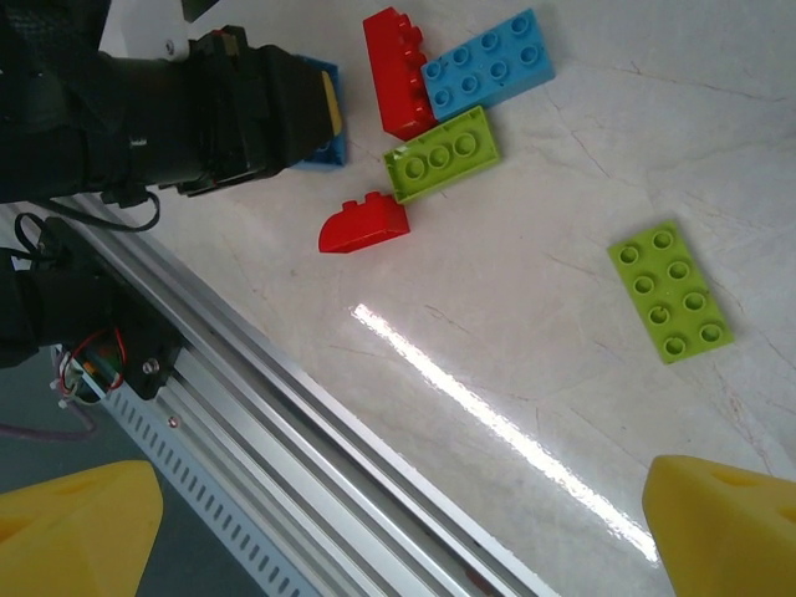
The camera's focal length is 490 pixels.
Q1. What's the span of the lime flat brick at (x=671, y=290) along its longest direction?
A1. 0.063 metres

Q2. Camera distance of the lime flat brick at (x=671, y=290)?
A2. 0.231 metres

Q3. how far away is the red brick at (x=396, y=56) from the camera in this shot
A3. 0.263 metres

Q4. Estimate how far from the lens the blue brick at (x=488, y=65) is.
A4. 0.253 metres

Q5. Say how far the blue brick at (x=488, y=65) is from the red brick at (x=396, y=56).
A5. 0.050 metres

